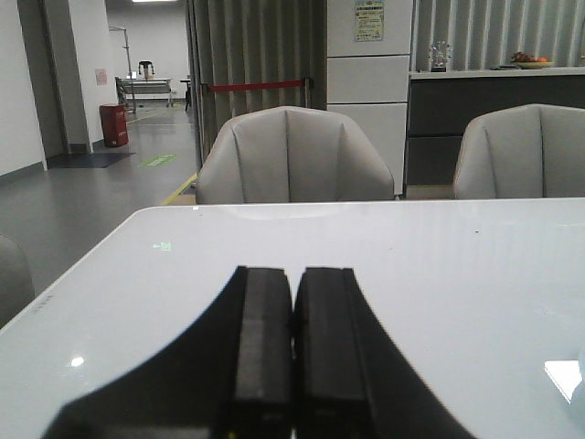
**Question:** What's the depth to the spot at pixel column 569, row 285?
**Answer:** 0.558 m

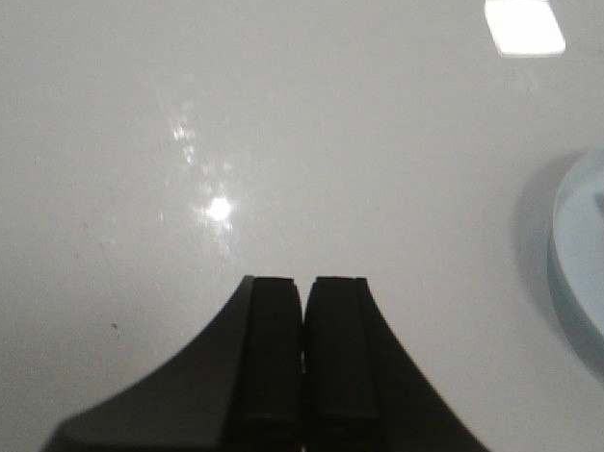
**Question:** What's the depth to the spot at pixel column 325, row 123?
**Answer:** 0.367 m

